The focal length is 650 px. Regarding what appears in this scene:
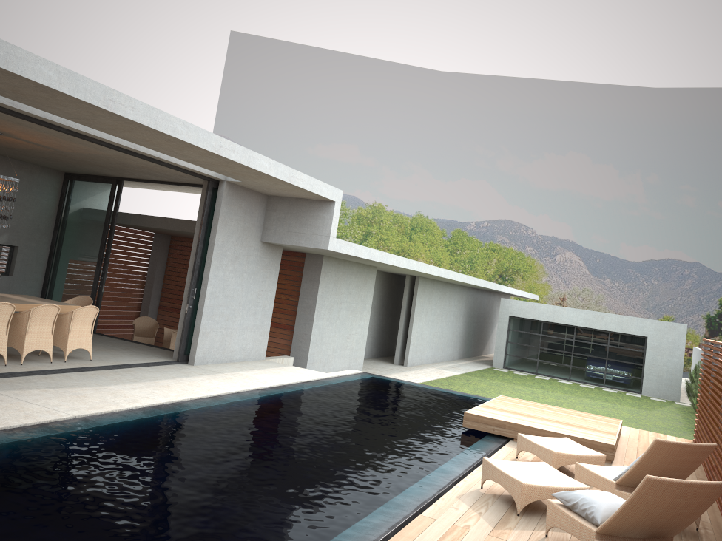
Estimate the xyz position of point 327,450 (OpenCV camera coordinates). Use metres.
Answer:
(-0.36, 1.93, 7.21)

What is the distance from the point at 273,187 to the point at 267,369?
134 inches

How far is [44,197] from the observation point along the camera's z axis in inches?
544

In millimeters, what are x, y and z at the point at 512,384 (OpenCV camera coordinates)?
(4855, 3647, 21292)

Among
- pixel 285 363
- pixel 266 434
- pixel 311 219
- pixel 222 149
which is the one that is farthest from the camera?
pixel 285 363

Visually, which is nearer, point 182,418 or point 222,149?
point 182,418

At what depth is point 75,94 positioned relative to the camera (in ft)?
21.7

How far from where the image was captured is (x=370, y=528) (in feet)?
16.8

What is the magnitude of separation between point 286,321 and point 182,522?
11.2m

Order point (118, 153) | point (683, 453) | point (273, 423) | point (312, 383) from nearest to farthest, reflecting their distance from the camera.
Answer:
point (683, 453) → point (273, 423) → point (118, 153) → point (312, 383)

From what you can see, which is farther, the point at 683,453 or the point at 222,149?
the point at 222,149

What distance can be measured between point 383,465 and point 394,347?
17767 millimetres

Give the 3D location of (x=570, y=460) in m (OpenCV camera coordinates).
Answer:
(2.34, 2.12, 7.47)

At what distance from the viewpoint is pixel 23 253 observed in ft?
44.6

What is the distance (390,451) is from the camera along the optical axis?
758 centimetres

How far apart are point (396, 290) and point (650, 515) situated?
19.4 metres

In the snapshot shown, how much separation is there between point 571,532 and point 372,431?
11.8 feet

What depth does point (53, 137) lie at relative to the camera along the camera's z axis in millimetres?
9535

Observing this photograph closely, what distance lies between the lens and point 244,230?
40.3 feet

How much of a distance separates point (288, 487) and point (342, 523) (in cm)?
82

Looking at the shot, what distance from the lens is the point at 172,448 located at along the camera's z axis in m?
6.44

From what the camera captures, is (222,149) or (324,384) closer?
(222,149)

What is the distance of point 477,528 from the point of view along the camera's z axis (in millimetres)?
5441
